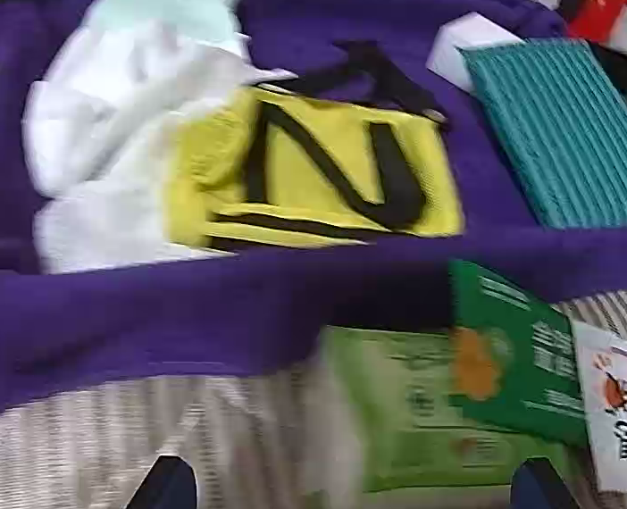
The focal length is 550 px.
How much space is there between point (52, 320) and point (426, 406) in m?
0.103

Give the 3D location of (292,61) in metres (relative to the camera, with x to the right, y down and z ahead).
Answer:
(-0.012, -0.105, 0.284)

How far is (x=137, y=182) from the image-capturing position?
19.1 cm

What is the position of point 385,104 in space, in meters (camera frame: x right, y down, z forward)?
(0.036, -0.078, 0.274)

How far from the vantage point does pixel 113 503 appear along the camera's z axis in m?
0.137

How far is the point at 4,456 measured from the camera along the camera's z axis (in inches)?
5.43

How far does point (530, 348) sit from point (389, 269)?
0.172ft

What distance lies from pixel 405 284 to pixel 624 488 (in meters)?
0.104

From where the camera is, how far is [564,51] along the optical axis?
0.264 metres

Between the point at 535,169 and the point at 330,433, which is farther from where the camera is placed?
the point at 535,169

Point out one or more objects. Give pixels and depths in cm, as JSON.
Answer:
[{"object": "purple towel", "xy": [96, 294], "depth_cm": 13.9}, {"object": "striped mattress", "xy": [6, 508], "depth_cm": 12.8}, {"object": "yellow pouch", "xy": [310, 169], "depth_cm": 19.5}, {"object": "green tissue pack", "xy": [408, 419], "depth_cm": 13.6}, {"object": "teal cloth", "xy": [569, 142], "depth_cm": 23.9}]

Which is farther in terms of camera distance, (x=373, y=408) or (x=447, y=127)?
(x=447, y=127)

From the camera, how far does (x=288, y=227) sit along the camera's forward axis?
174 mm

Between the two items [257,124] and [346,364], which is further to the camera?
[257,124]

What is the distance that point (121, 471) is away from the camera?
14.3cm

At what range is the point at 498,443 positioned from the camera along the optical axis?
0.138m

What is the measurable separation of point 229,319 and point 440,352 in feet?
0.204

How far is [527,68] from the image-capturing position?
252 mm
